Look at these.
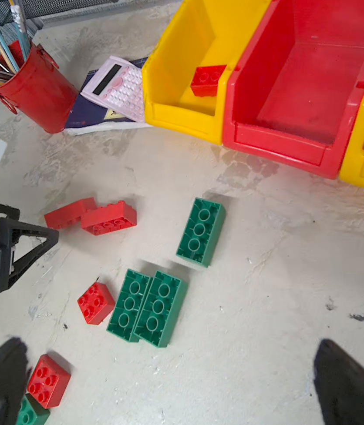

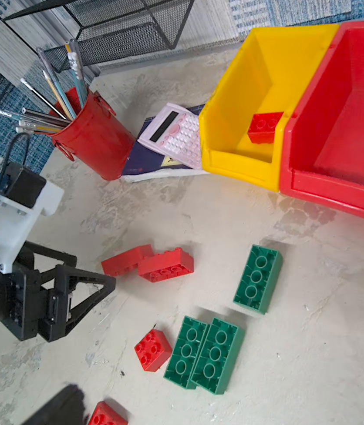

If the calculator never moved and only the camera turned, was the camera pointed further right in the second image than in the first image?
No
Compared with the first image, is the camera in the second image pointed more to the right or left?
Left
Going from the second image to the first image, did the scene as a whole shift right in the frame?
No
